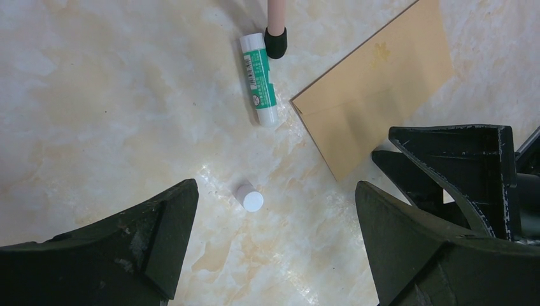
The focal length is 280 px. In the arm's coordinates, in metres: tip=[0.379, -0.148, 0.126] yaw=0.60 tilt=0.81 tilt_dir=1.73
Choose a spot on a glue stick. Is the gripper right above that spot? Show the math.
Glue stick: at (252, 41)
Going straight down, the gripper lands at: (225, 156)
Gap right in the image ≈ 0.019 m
Gap up in the image ≈ 0.096 m
Image right, in the arm's axes = (cos(yaw), sin(yaw)) = (cos(0.60), sin(0.60)) = (0.825, 0.565)
Image up, in the arm's axes = (-sin(yaw), cos(yaw)) = (-0.565, 0.825)
Move = gap right · image right + gap up · image up = 0.019 · (0.825, 0.565) + 0.096 · (-0.565, 0.825) = (-0.039, 0.090) m
Goal = tip + move = (0.379, -0.148) + (-0.039, 0.090) = (0.340, -0.058) m
Distance to move = √((-0.039)² + 0.090²) = 0.098 m
Lined up (within 0.02 m)? 0.098 ≥ 0.02, so no
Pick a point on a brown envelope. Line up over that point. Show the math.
Brown envelope: at (372, 90)
Going straight down, the gripper lands at: (225, 156)
Gap right in the image ≈ 0.167 m
Gap up in the image ≈ 0.063 m
Image right, in the arm's axes = (cos(yaw), sin(yaw)) = (cos(0.60), sin(0.60)) = (0.825, 0.565)
Image up, in the arm's axes = (-sin(yaw), cos(yaw)) = (-0.565, 0.825)
Move = gap right · image right + gap up · image up = 0.167 · (0.825, 0.565) + 0.063 · (-0.565, 0.825) = (0.102, 0.146) m
Goal = tip + move = (0.379, -0.148) + (0.102, 0.146) = (0.481, -0.002) m
Distance to move = √(0.102² + 0.146²) = 0.178 m
Lined up before moving (within 0.02 m)? 0.178 ≥ 0.02, so no
